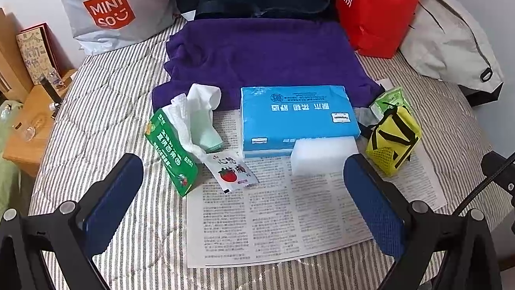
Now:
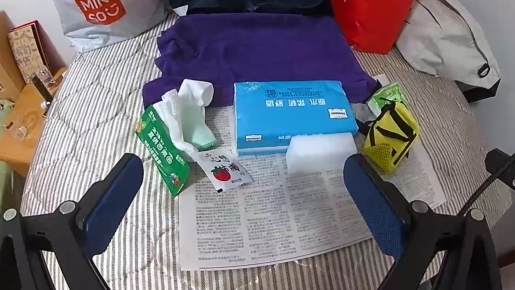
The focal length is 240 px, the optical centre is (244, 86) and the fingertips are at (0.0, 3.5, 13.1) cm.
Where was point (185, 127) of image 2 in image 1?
[194, 130]
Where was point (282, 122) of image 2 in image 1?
[287, 125]
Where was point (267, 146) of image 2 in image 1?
[272, 148]
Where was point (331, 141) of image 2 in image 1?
[334, 144]
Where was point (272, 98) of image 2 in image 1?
[278, 103]
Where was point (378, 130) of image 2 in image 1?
[380, 134]
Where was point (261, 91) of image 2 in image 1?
[267, 96]
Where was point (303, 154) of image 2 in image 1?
[307, 157]
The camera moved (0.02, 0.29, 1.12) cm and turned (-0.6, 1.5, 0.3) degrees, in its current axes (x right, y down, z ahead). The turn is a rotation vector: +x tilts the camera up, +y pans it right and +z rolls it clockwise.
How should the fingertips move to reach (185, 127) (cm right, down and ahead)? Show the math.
In image 1: (194, 130)
Lens distortion: small
Corrected for the turn = (194, 130) rotated by (0.6, -1.5, -0.3) degrees = (188, 128)
Disparity in x = 188 - 185 = 3 px, too small to triangulate
Depth by eye ≈ 30.1 cm
Right of the camera ≈ -7.6 cm
Down from the camera ≈ 5.3 cm
Offset = (right, down, depth) - fingertips = (-7.6, 5.3, 30.1) - (0.0, 3.5, 13.1) = (-7.6, 1.8, 17.0) cm
Between the fingers? no
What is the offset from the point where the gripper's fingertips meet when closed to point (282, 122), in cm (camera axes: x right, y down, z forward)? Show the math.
In image 1: (287, 125)
Lens distortion: small
Corrected for the turn = (287, 125) rotated by (0.6, -1.5, -0.3) degrees = (281, 122)
Disparity in x = 281 - 282 = -1 px, too small to triangulate
Depth by eye ≈ 28.2 cm
Right of the camera ≈ 4.6 cm
Down from the camera ≈ 4.3 cm
Offset = (right, down, depth) - fingertips = (4.6, 4.3, 28.2) - (0.0, 3.5, 13.1) = (4.6, 0.8, 15.1) cm
Between the fingers? no
